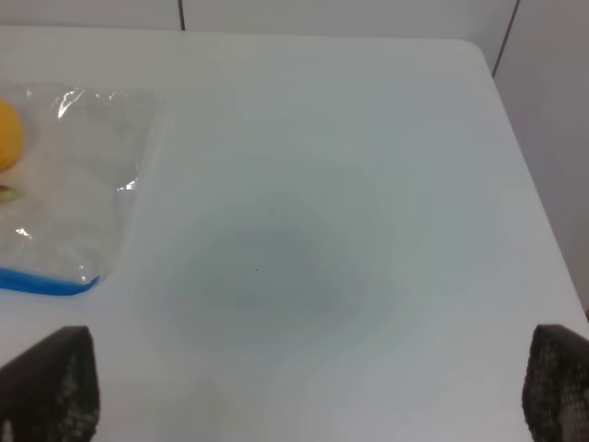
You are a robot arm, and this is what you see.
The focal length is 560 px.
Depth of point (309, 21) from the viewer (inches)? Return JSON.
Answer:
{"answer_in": 27.0}
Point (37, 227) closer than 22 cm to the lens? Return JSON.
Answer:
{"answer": false}
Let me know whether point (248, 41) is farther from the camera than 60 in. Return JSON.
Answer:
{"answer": false}
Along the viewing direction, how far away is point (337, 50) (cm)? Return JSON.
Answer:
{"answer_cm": 67.5}
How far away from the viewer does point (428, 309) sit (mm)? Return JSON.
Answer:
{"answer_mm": 427}
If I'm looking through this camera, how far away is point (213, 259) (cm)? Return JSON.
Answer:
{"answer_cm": 45.1}
